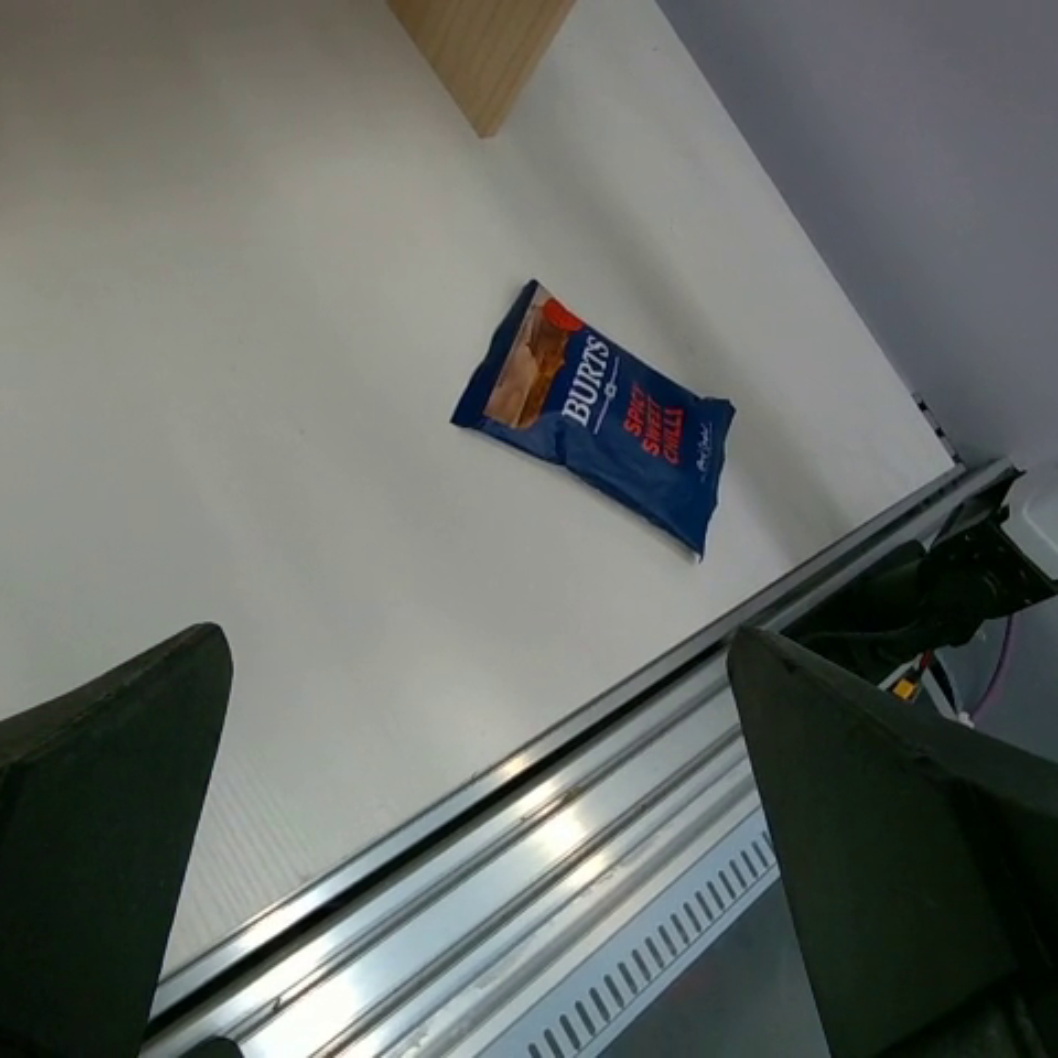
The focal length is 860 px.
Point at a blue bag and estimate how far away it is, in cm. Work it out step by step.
Location: (554, 391)
Endpoints: (490, 350), (719, 473)
Apparent size = sqrt((719 - 490)^2 + (473 - 350)^2) = 260 px
Actual size: about 18.1 cm
Depth = focal length * actual size / apparent size = 860 * 18.1 / 260 = 59.9 cm
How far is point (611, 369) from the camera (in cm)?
58.8
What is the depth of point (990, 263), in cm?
78.1
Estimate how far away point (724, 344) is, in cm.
69.6
